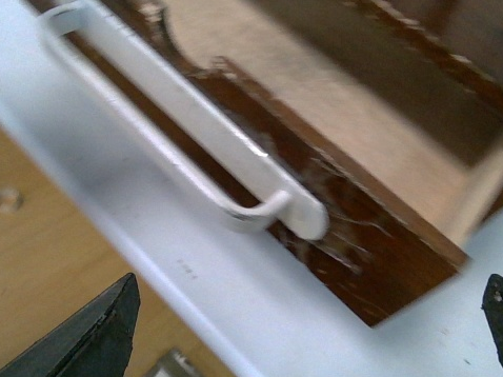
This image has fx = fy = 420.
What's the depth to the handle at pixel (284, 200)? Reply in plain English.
The photo places the handle at pixel (284, 200) at a depth of 197 mm.
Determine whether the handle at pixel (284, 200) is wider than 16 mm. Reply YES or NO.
YES
